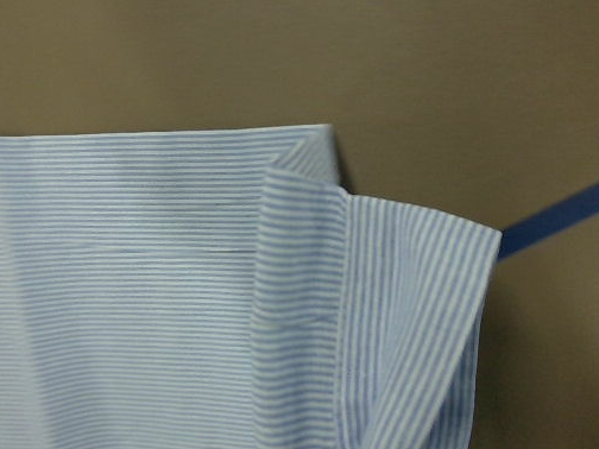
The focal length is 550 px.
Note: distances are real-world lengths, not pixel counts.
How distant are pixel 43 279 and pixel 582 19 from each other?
0.832 ft

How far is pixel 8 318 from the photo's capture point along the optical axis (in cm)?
27.3

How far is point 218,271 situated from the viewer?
0.239m

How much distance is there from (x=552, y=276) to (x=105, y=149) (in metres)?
0.193

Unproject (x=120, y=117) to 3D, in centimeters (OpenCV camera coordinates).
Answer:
(-8.0, -4.8, 24.6)

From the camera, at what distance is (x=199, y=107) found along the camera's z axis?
0.235m

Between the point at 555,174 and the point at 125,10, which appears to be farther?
the point at 125,10

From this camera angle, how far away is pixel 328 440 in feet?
0.713

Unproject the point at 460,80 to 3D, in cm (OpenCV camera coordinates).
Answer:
(6.2, -5.5, 20.7)

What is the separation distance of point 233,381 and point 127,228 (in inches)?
3.22

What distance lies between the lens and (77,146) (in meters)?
0.249

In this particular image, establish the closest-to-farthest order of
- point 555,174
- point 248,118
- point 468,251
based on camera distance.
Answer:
point 468,251, point 555,174, point 248,118

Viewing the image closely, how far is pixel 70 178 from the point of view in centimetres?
25.1

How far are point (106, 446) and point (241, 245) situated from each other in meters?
0.122

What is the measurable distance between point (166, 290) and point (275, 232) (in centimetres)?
6.5

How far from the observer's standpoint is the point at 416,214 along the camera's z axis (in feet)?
0.627

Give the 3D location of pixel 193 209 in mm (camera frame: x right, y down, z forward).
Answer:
(-46, -6, 237)

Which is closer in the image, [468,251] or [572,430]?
[468,251]

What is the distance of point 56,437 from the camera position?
275mm

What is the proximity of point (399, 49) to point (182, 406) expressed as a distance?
18.0 centimetres

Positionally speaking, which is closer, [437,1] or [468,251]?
[468,251]

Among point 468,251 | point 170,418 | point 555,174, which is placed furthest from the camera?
point 170,418

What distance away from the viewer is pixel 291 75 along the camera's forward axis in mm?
225
